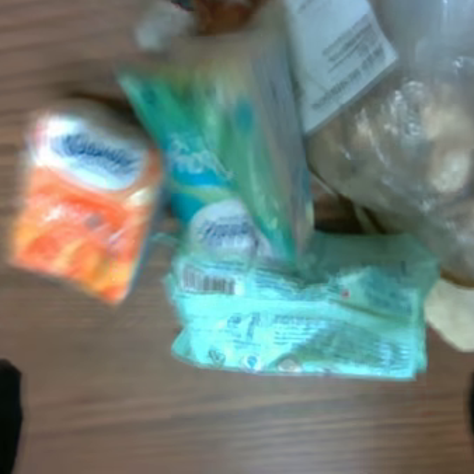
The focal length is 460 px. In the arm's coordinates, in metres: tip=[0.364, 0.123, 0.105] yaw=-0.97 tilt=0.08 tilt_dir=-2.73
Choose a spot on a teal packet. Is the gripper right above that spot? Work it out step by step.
Teal packet: pixel (212, 100)
Where the gripper would land: (260, 224)
Gap right in the image ≈ -0.014 m
Gap up in the image ≈ 0.043 m
Image right, in the arm's axes = (cos(yaw), sin(yaw)) = (cos(-0.97), sin(-0.97)) = (0.565, -0.825)
Image up, in the arm's axes = (-sin(yaw), cos(yaw)) = (0.825, 0.565)
Move = gap right * image right + gap up * image up = -0.014 * (0.565, -0.825) + 0.043 * (0.825, 0.565) = (0.028, 0.036) m
Goal = tip + move = (0.364, 0.123) + (0.028, 0.036) = (0.392, 0.159) m
Length of the move = sqrt(0.028^2 + 0.036^2) = 0.046 m
Lined up (within 0.02 m)? 0.046 >= 0.02, so no
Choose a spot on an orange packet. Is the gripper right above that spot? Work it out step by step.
Orange packet: pixel (94, 174)
Where the gripper would land: (260, 224)
Gap right in the image ≈ -0.063 m
Gap up in the image ≈ 0.009 m
Image right, in the arm's axes = (cos(yaw), sin(yaw)) = (cos(-0.97), sin(-0.97)) = (0.565, -0.825)
Image up, in the arm's axes = (-sin(yaw), cos(yaw)) = (0.825, 0.565)
Move = gap right * image right + gap up * image up = -0.063 * (0.565, -0.825) + 0.009 * (0.825, 0.565) = (-0.028, 0.057) m
Goal = tip + move = (0.364, 0.123) + (-0.028, 0.057) = (0.336, 0.180) m
Length of the move = sqrt((-0.028)^2 + 0.057^2) = 0.064 m
Lined up (within 0.02 m)? 0.064 >= 0.02, so no
